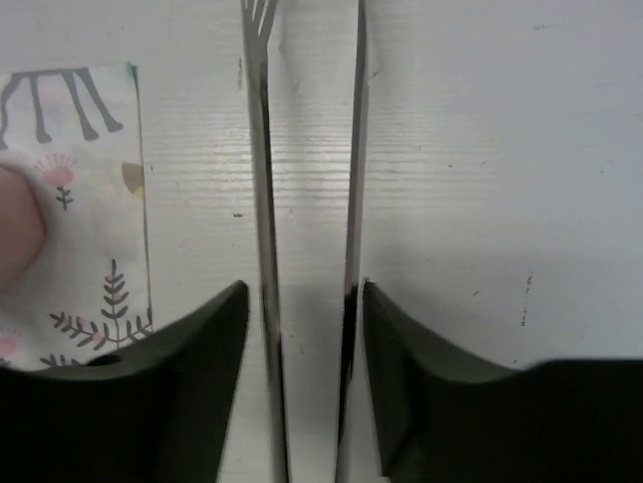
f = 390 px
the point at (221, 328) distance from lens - 10.6 cm.
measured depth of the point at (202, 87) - 19.4 cm.
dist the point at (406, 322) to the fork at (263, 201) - 11.2 cm.
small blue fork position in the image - No small blue fork in view.
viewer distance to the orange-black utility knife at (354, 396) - No orange-black utility knife visible.
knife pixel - (354, 201)
